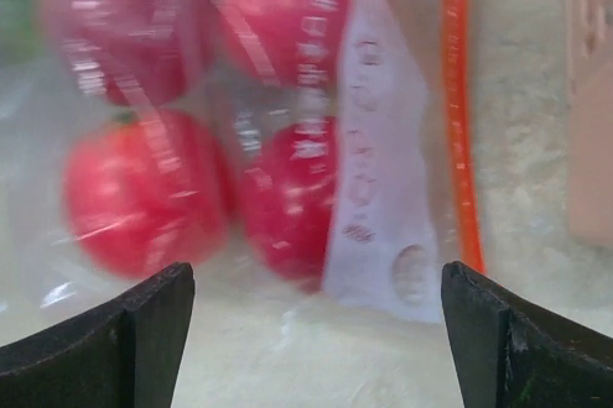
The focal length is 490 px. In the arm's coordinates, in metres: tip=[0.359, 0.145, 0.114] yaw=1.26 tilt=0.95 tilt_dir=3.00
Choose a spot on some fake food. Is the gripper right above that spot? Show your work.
Fake food: at (145, 192)
Spot straight below the gripper: (341, 266)
Gap right in the image ≈ -0.082 m
Gap up in the image ≈ 0.030 m
Image right, in the arm's axes = (cos(yaw), sin(yaw)) = (cos(1.26), sin(1.26)) = (0.306, 0.952)
Image up, in the arm's axes = (-sin(yaw), cos(yaw)) = (-0.952, 0.306)
Move = gap right × image right + gap up × image up = -0.082 × (0.306, 0.952) + 0.030 × (-0.952, 0.306) = (-0.054, -0.069) m
Target = tip + move = (0.359, 0.145) + (-0.054, -0.069) = (0.305, 0.076) m
Length of the move = √((-0.054)² + (-0.069)²) = 0.088 m
Lined up (within 0.02 m)? 0.088 ≥ 0.02, so no
